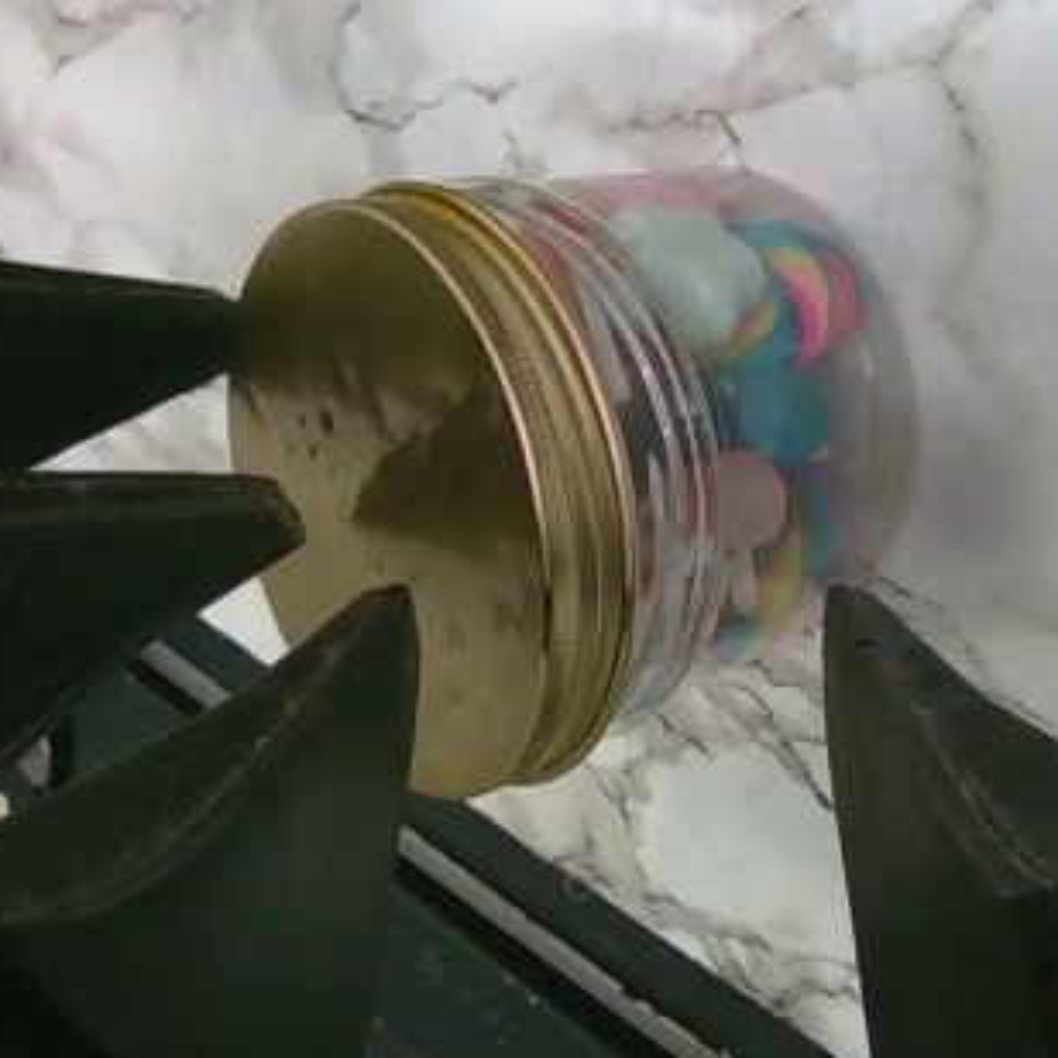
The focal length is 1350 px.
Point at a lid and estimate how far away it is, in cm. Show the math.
Pixel: (413, 389)
Edge pixels: (367, 196), (509, 780)
Size in the image = sqrt((509 - 367)**2 + (780 - 196)**2) = 601 px
True size ~ 7.5 cm
Distance = focal length * true size / size in the image = 1350 * 7.5 / 601 = 16.8 cm
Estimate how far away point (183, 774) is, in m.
0.094
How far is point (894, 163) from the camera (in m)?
0.203
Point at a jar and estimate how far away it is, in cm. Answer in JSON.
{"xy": [599, 407], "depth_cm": 15.7}
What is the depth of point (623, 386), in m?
0.160
